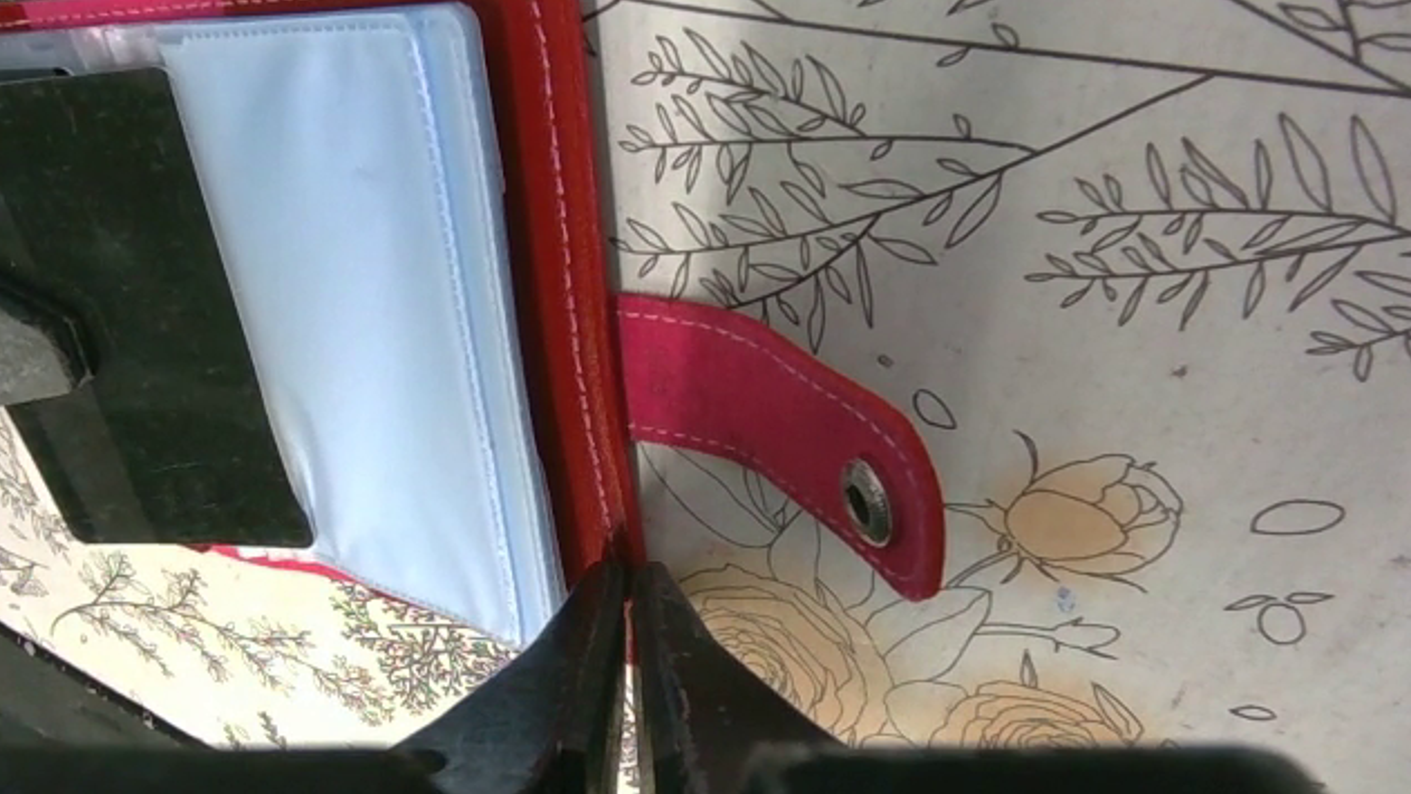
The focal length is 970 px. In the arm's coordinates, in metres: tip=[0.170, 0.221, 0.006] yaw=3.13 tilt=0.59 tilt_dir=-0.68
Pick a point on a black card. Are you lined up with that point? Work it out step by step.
Black card: at (41, 164)
Going straight down, the gripper lands at: (638, 571)
Error right in the picture ≈ -0.097 m
Error up in the picture ≈ 0.058 m
Picture right, in the arm's axes = (cos(yaw), sin(yaw)) = (cos(3.13), sin(3.13)) = (-1.000, 0.012)
Picture up, in the arm's axes = (-sin(yaw), cos(yaw)) = (-0.012, -1.000)
Move = error right * picture right + error up * picture up = -0.097 * (-1.000, 0.012) + 0.058 * (-0.012, -1.000) = (0.096, -0.059) m
Goal = tip + move = (0.170, 0.221) + (0.096, -0.059) = (0.266, 0.162) m
Distance to move = sqrt(0.096^2 + (-0.059)^2) = 0.113 m
Lined up (within 0.02 m)? 0.113 >= 0.02, so no
